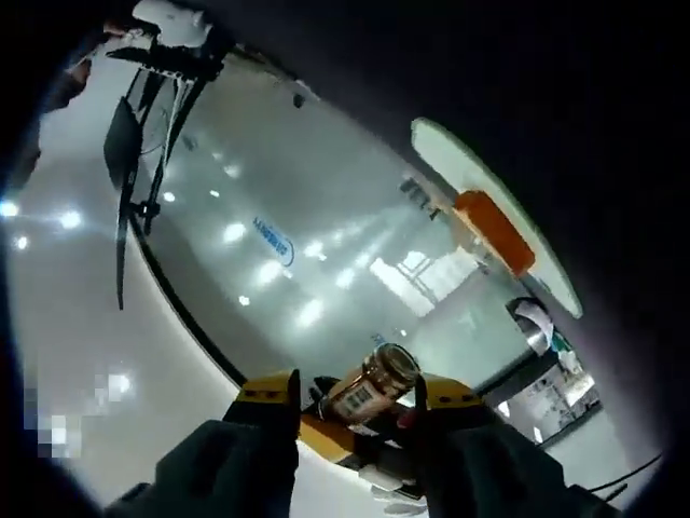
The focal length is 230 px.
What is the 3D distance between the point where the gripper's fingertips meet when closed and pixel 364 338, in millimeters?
752

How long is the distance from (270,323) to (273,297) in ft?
0.469

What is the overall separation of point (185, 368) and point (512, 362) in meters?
1.803

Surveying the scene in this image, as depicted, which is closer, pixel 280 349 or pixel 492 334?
pixel 492 334

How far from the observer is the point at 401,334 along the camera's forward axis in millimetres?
796

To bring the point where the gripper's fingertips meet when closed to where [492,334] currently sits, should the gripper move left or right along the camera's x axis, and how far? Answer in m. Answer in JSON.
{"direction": "right", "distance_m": 0.497}

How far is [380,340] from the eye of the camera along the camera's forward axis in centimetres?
82.7

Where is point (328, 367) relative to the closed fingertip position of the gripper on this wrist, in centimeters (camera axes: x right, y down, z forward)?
(-12.6, 40.9, 80.8)

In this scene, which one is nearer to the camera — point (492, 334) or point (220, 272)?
point (492, 334)

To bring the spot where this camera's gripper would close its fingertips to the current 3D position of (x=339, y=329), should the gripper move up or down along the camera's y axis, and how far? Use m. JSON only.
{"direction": "down", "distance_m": 0.204}

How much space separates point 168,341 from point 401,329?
1473mm

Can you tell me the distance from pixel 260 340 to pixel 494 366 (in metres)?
1.070

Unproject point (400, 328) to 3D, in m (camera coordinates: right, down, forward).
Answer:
(0.169, 0.237, 0.792)

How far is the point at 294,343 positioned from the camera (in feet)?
3.116

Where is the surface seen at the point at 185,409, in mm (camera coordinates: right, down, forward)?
(-1047, 912, 903)

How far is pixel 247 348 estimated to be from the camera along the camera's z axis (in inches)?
42.03

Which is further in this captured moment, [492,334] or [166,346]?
[166,346]

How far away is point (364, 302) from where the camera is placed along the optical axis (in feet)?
2.630

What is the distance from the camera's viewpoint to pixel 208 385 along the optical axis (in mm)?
1120

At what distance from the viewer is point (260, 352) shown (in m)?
1.042

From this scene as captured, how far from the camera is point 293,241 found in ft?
2.665

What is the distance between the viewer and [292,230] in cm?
80.3

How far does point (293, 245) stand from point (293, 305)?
0.251 m

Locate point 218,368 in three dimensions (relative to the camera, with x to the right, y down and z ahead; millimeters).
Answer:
(-914, 710, 1220)

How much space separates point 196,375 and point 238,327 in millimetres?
601
